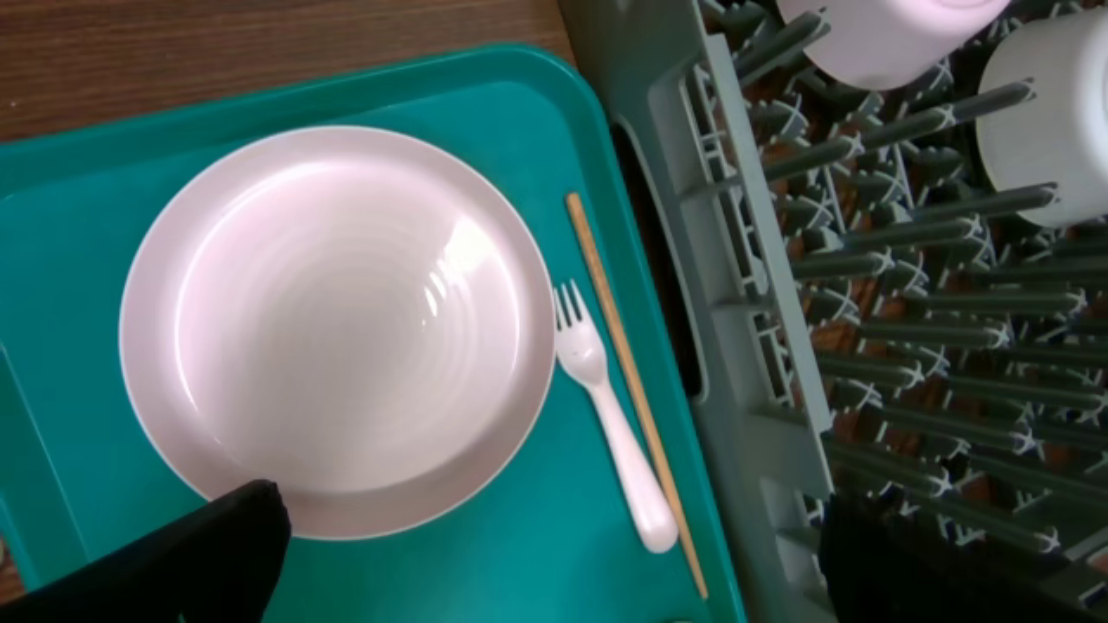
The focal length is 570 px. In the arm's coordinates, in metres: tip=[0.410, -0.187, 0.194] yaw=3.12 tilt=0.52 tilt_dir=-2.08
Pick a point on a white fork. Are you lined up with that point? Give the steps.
White fork: pixel (579, 345)
Where the gripper would land: (452, 381)
Offset right in the picture ≈ 0.064 m
Offset up in the picture ≈ 0.017 m
Picture right, in the arm's axes = (cos(yaw), sin(yaw)) = (cos(3.12), sin(3.12)) = (-1.000, 0.022)
Picture up, in the arm's axes = (-sin(yaw), cos(yaw)) = (-0.022, -1.000)
Move = offset right · picture right + offset up · picture up = 0.064 · (-1.000, 0.022) + 0.017 · (-0.022, -1.000) = (-0.064, -0.016) m
Goal = tip + move = (0.410, -0.187) + (-0.064, -0.016) = (0.346, -0.203) m
Distance to move = √((-0.064)² + (-0.016)²) = 0.066 m
Lined up (within 0.02 m)? 0.066 ≥ 0.02, so no
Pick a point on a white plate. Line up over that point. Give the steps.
White plate: pixel (336, 319)
Where the gripper would land: (452, 381)
Offset right in the picture ≈ -0.055 m
Offset up in the picture ≈ 0.030 m
Picture right, in the arm's axes = (cos(yaw), sin(yaw)) = (cos(3.12), sin(3.12)) = (-1.000, 0.022)
Picture up, in the arm's axes = (-sin(yaw), cos(yaw)) = (-0.022, -1.000)
Move = offset right · picture right + offset up · picture up = -0.055 · (-1.000, 0.022) + 0.030 · (-0.022, -1.000) = (0.054, -0.031) m
Goal = tip + move = (0.410, -0.187) + (0.054, -0.031) = (0.464, -0.218) m
Distance to move = √(0.054² + (-0.031)²) = 0.062 m
Lined up before the move (within 0.02 m)? 0.062 ≥ 0.02, so no
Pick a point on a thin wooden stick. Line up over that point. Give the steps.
Thin wooden stick: pixel (579, 217)
Where the gripper would land: (452, 381)
Offset right in the picture ≈ 0.063 m
Offset up in the picture ≈ 0.083 m
Picture right, in the arm's axes = (cos(yaw), sin(yaw)) = (cos(3.12), sin(3.12)) = (-1.000, 0.022)
Picture up, in the arm's axes = (-sin(yaw), cos(yaw)) = (-0.022, -1.000)
Move = offset right · picture right + offset up · picture up = 0.063 · (-1.000, 0.022) + 0.083 · (-0.022, -1.000) = (-0.065, -0.082) m
Goal = tip + move = (0.410, -0.187) + (-0.065, -0.082) = (0.345, -0.269) m
Distance to move = √((-0.065)² + (-0.082)²) = 0.105 m
Lined up before the move (within 0.02 m)? 0.105 ≥ 0.02, so no
